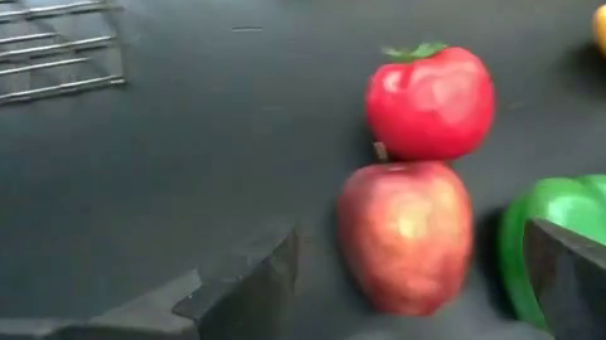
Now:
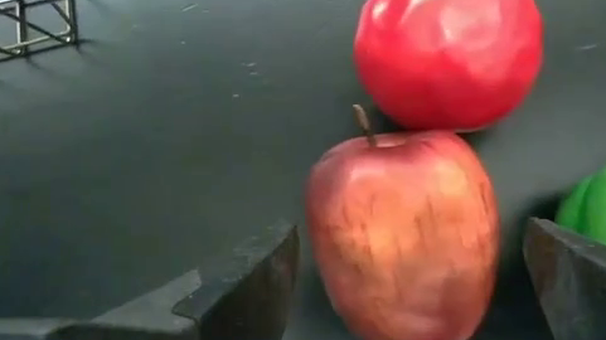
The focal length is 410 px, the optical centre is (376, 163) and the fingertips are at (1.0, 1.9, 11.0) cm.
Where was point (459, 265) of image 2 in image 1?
[452, 248]
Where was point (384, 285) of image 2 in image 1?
[407, 260]
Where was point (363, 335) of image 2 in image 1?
[385, 296]
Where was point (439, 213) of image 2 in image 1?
[440, 212]
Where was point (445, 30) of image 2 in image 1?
[437, 97]
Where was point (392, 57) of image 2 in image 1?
[400, 112]
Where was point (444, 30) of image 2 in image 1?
[436, 97]
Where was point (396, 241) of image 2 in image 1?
[413, 231]
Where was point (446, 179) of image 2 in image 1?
[444, 191]
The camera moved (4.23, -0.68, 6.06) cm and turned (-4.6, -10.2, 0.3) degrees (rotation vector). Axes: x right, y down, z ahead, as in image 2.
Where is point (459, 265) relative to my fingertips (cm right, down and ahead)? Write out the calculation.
Same point in image 1: (452, 248)
Lens distortion: small
Without the rotation = (452, 248) rotated by (4.6, 10.2, -0.3) degrees = (530, 217)
Disparity in x = 530 − 459 = 71 px
Pixels from centre = 530 − 376 = 154 px
Depth = (focal length × move right − pixels from centre × move ahead) / disparity = (410 × 4.23 − 154 × 6.06) / 71 = (1734.3 − 933.24) / 71 = 801.06 / 71 = 11.3 cm
Right of the camera = (x − centre x) × depth / focal length = (459 − 376) × 11.3 / 410 = 2.3 cm
Down from the camera = (y − centre y) × depth / focal length = (265 − 163) × 11.3 / 410 = 2.8 cm
From the fingertips = (right, down, depth) − fingertips = (2.3, 2.8, 11.3) − (1.0, 1.9, 11.0) = (1.3, 0.9, 0.3) cm
Would the fingertips close on that exact spot? yes
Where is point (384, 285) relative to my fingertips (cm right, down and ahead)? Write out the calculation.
Same point in image 1: (407, 260)
Lens distortion: small
Without the rotation = (407, 260) rotated by (4.6, 10.2, -0.3) degrees = (482, 228)
Disparity in x = 482 − 384 = 98 px
Pixels from centre = 482 − 376 = 106 px
Depth = (focal length × move right − pixels from centre × move ahead) / disparity = (410 × 4.23 − 106 × 6.06) / 98 = (1734.3 − 642.36) / 98 = 1091.94 / 98 = 11.1 cm
Right of the camera = (x − centre x) × depth / focal length = (384 − 376) × 11.1 / 410 = 0.2 cm
Down from the camera = (y − centre y) × depth / focal length = (285 − 163) × 11.1 / 410 = 3.3 cm
From the fingertips = (right, down, depth) − fingertips = (0.2, 3.3, 11.1) − (1.0, 1.9, 11.0) = (-0.8, 1.4, 0.1) cm
Would the fingertips close on that exact spot? maybe
